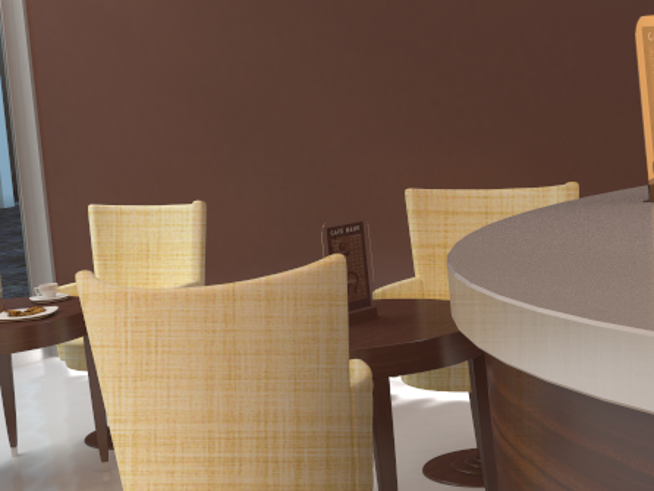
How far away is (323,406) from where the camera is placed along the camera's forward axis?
326 centimetres

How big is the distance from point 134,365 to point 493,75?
314cm

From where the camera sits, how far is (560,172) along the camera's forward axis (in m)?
5.77

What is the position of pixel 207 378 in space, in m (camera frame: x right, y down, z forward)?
(-0.29, 0.32, 3.17)

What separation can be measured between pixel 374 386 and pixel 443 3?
2.72 metres

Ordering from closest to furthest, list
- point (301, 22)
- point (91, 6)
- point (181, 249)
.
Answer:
point (181, 249) → point (301, 22) → point (91, 6)

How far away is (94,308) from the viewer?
329 centimetres

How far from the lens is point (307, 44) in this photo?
21.5 ft

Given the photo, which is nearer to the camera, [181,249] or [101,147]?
[181,249]

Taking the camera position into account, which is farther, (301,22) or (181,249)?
(301,22)

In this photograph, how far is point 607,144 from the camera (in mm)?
5586

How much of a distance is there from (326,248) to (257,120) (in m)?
2.78

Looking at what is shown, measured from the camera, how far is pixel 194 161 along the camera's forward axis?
7.09 metres

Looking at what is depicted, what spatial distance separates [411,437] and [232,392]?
2325 millimetres

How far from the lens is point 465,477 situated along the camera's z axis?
188 inches

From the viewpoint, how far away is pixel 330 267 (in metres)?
3.21

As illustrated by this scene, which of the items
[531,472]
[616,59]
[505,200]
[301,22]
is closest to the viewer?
[531,472]

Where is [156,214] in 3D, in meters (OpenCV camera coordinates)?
(-0.79, -0.14, 5.99)

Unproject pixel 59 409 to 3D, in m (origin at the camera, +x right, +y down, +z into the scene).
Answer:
(-1.33, 0.82, 6.42)

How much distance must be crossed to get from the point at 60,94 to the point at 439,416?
3.22m

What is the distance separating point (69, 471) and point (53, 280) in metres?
2.66

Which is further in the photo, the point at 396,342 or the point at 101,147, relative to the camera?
the point at 101,147

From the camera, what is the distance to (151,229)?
6000 millimetres
